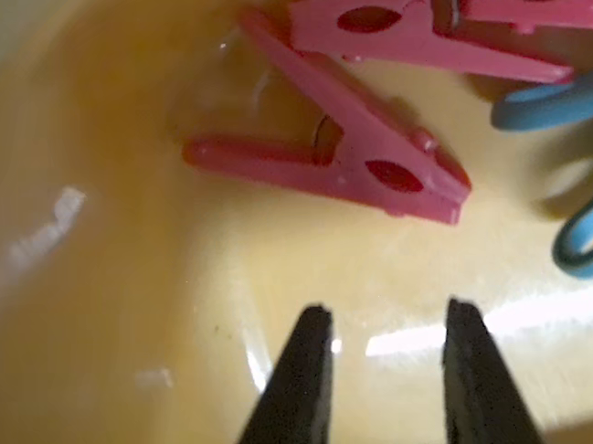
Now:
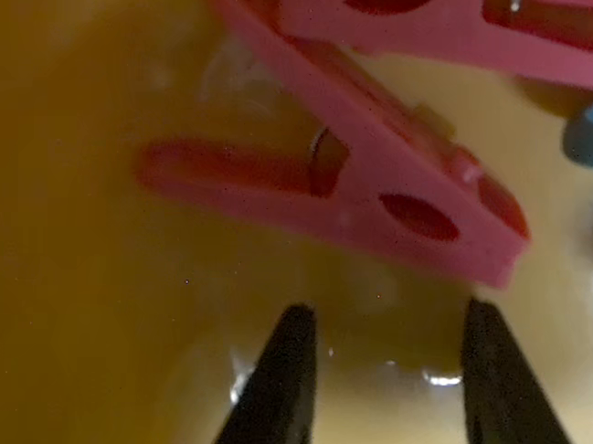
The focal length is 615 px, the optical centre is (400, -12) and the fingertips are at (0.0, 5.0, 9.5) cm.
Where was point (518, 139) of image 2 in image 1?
[461, 117]
